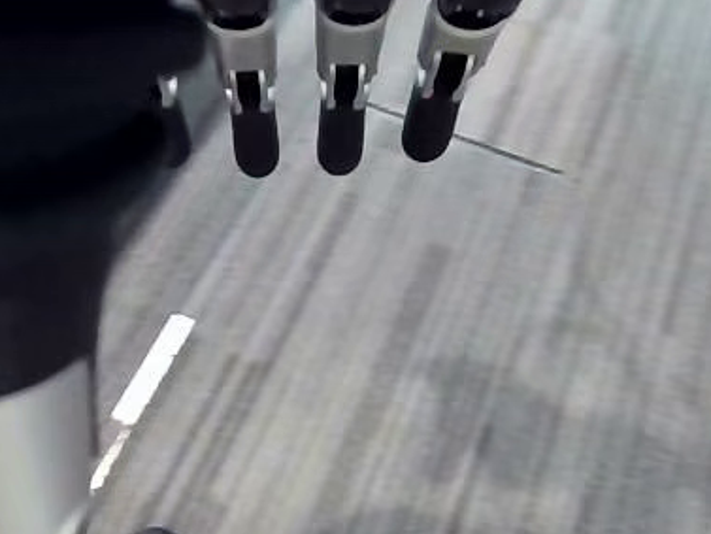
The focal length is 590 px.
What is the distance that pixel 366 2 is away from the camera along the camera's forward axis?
14.3cm

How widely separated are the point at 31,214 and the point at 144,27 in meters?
0.026

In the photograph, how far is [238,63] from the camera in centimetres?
16.1

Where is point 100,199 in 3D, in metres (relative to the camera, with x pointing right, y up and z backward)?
(-0.033, 0.009, -0.075)

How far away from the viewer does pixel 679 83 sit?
0.723 metres

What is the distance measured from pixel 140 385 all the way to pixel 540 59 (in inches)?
23.19

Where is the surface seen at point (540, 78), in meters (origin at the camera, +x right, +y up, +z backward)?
(0.218, 0.223, -0.719)

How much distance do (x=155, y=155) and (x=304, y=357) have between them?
21.09 inches

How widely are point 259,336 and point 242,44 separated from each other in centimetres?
48.4

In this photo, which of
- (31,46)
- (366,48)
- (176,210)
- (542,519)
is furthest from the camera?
(176,210)

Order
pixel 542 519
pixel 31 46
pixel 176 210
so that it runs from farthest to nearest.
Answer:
pixel 176 210
pixel 542 519
pixel 31 46

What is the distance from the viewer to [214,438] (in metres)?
0.577

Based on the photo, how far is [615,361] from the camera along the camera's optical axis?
0.606 meters

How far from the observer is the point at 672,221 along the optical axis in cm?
66.4

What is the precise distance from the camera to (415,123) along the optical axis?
175mm

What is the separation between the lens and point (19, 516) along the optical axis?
0.112 m

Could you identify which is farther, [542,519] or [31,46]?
[542,519]

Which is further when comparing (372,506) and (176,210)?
(176,210)

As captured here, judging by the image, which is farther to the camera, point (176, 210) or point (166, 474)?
point (176, 210)

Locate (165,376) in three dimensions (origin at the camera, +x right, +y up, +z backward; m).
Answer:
(-0.195, -0.112, -0.592)

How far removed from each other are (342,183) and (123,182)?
1.967 feet

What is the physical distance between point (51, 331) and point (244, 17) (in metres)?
0.097

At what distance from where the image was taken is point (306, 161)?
0.679m
